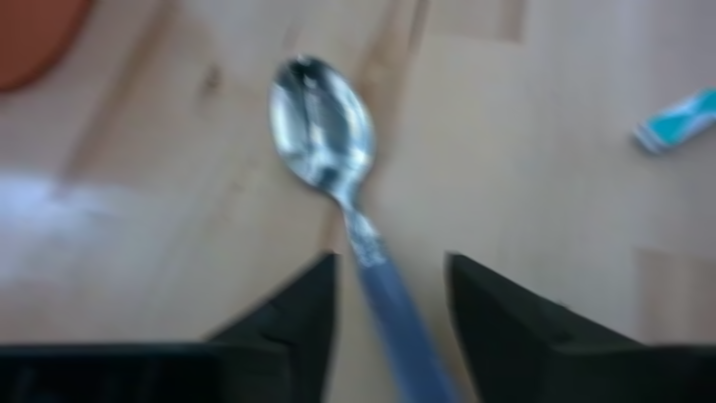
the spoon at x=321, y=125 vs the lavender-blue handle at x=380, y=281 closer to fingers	the lavender-blue handle
